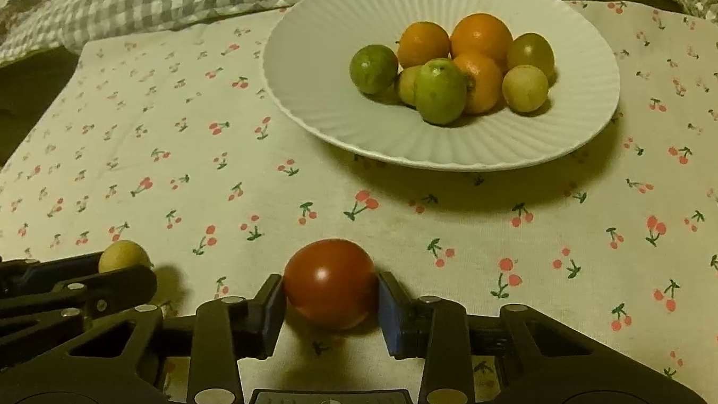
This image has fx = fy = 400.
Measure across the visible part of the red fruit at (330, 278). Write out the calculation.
Actual size ≈ 3.3 cm
Edges: (326, 239), (336, 331)
Size in pixels = sqrt((336 - 326)^2 + (331 - 239)^2) = 93 px
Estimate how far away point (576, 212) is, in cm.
16.9
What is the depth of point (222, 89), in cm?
29.5
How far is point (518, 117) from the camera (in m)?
0.20
